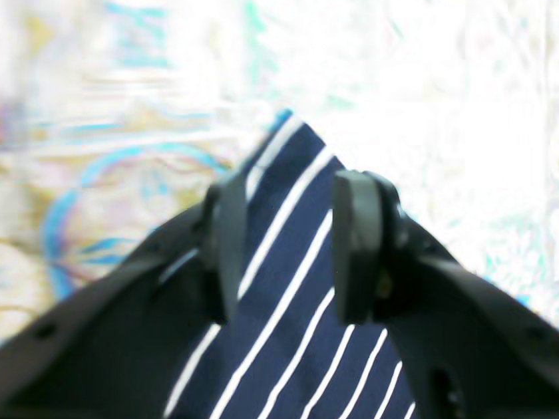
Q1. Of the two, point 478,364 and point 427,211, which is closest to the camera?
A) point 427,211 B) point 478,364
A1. B

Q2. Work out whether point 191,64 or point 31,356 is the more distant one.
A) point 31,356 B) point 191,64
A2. B

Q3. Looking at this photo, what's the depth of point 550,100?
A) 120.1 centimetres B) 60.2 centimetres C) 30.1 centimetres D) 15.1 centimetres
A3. C

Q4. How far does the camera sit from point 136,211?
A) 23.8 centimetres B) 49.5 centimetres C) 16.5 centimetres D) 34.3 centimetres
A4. C

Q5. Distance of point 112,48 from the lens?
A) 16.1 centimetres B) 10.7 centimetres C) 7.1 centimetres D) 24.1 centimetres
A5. A

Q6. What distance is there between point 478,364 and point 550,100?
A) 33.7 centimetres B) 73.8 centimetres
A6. A

